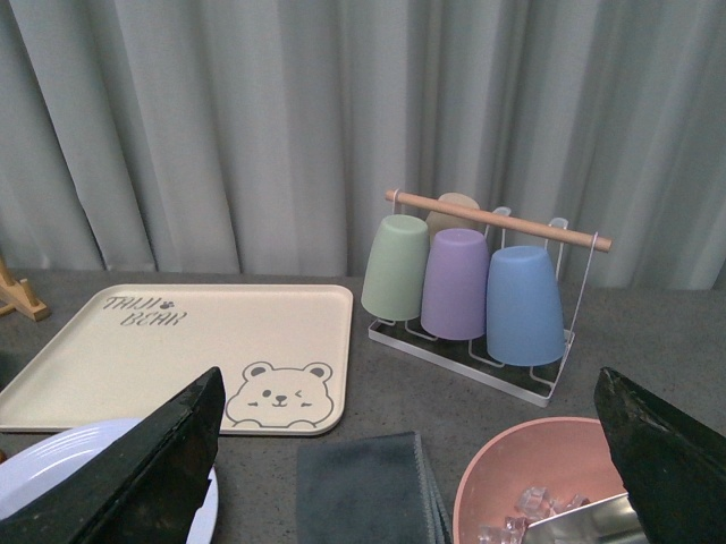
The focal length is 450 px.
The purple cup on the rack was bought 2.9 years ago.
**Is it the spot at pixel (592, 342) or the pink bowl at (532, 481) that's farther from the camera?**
The spot at pixel (592, 342) is the more distant one.

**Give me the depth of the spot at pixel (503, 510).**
0.333 m.

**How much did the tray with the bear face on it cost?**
Can't tell from the photo.

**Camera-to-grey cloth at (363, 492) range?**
0.380 m from the camera.

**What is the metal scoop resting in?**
In the pink bowl.

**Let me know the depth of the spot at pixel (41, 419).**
Close to 0.473 m.

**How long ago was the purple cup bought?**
The purple cup was bought 2.9 years ago.

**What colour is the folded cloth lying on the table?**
The folded cloth is dark grey.

